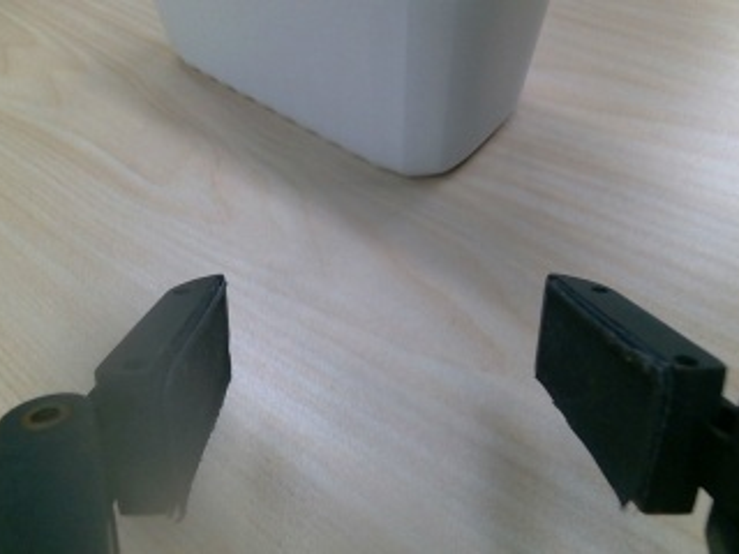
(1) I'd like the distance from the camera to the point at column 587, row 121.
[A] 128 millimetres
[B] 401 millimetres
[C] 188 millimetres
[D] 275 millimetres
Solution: C
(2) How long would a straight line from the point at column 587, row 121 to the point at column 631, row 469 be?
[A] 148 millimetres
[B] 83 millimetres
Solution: A
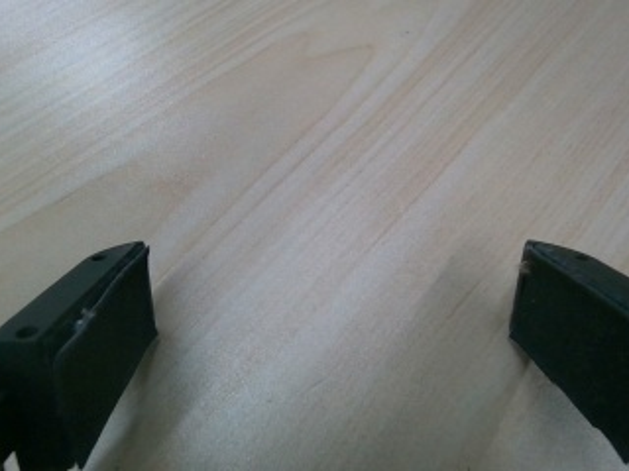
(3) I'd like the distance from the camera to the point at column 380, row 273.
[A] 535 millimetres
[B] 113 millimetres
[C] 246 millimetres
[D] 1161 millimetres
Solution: B
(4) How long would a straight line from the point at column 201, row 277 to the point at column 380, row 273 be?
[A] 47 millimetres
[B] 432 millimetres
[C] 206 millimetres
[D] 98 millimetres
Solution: A
